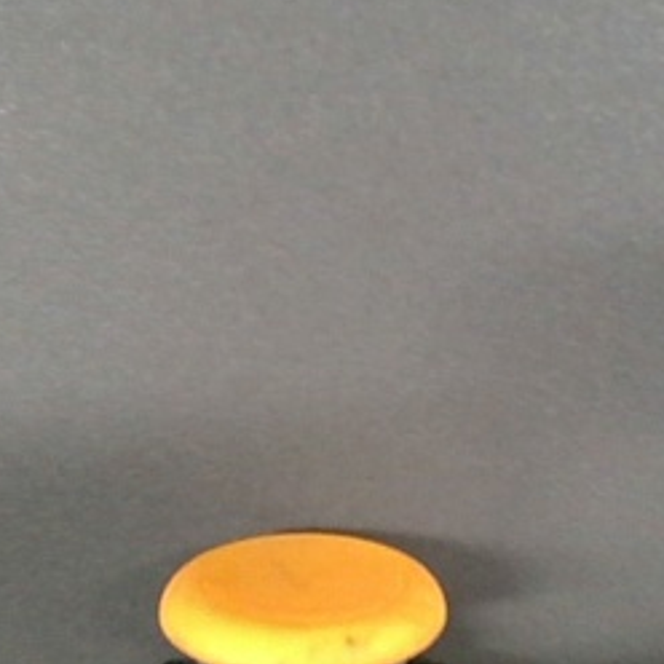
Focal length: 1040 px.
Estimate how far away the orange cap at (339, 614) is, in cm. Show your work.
Real size ≈ 4.0 cm
Endpoints: (162, 631), (447, 605)
Size in pixels = √((447 − 162)² + (631 − 605)²) = 286 px
Depth = focal length × real size / size in pixels = 1040 × 4.0 / 286 = 14.5 cm
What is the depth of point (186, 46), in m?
0.155
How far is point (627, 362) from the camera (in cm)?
15.8
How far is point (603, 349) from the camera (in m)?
0.158
